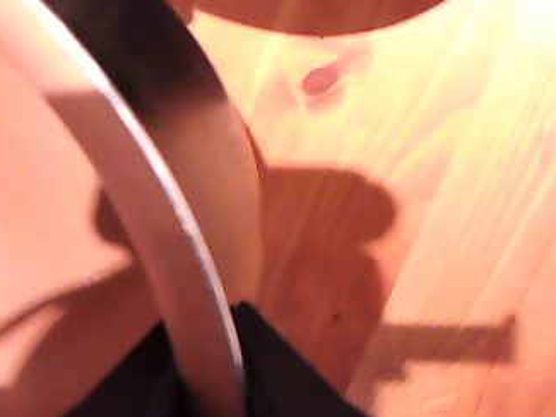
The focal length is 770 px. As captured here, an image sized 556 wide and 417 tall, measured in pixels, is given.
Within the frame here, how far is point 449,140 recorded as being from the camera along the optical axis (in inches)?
13.81

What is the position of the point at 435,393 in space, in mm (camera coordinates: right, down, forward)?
(71, 85, 377)

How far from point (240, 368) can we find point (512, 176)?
0.887 ft

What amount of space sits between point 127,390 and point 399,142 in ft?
0.883

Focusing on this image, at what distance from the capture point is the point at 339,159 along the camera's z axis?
35.9cm

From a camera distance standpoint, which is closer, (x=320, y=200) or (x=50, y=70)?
(x=50, y=70)

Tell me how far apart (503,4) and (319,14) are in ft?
0.250

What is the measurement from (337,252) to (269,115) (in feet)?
0.233

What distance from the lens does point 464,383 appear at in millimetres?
375

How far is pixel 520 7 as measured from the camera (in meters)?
0.334

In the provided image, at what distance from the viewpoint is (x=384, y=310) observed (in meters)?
0.371

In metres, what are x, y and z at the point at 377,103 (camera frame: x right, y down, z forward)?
(0.044, -0.047, 0.351)

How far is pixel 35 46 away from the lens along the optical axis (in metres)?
0.085

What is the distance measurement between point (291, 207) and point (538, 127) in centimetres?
11.1

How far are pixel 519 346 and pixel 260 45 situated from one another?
177mm

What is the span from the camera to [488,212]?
1.167 feet

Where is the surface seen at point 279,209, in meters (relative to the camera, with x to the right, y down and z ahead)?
(0.001, 0.000, 0.367)

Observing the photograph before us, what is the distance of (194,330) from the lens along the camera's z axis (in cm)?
10.1

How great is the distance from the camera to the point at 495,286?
36.3 cm
